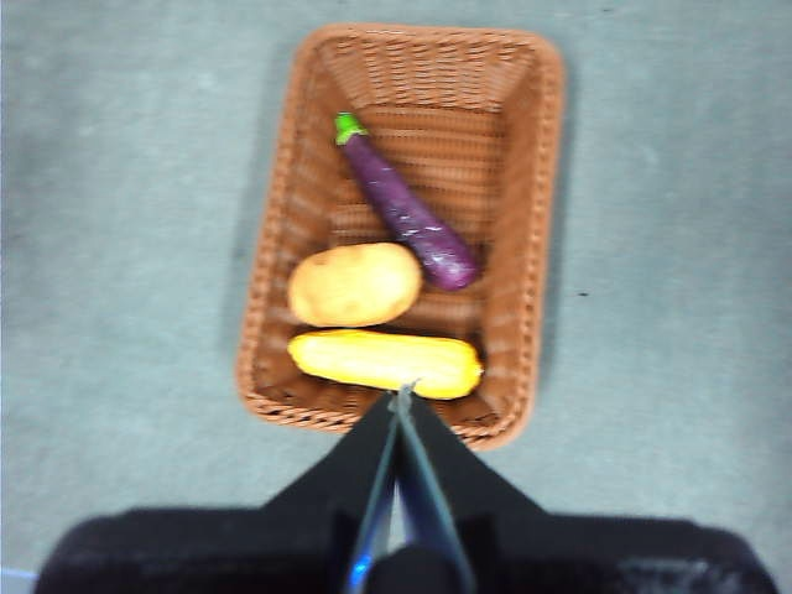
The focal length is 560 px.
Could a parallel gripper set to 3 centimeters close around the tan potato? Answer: no
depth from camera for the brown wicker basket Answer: 43.6 centimeters from the camera.
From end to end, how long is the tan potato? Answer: Looks like 9.3 centimeters.
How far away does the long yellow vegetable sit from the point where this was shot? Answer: 37.5 centimeters or so.
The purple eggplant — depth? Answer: Looks like 39.4 centimeters.
